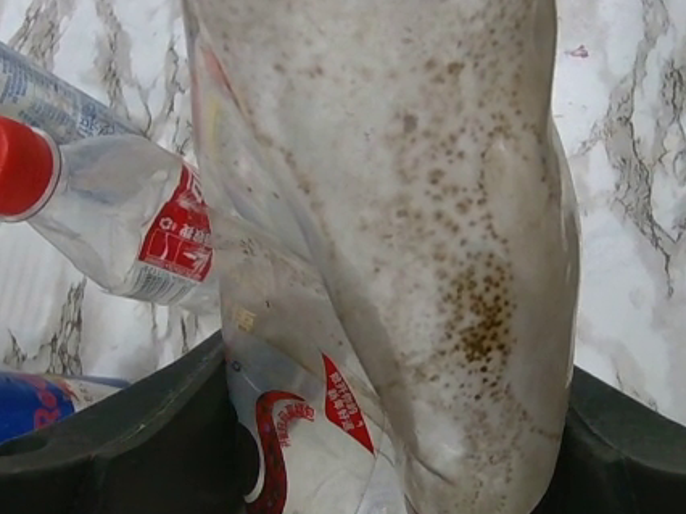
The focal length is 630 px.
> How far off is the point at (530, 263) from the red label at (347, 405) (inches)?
1.6 in
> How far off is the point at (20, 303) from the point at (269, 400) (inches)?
13.5 in
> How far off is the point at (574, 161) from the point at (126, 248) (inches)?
7.8 in
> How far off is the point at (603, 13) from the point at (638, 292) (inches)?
5.6 in
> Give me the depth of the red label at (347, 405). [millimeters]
92 mm
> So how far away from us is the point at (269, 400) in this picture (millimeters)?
104 mm
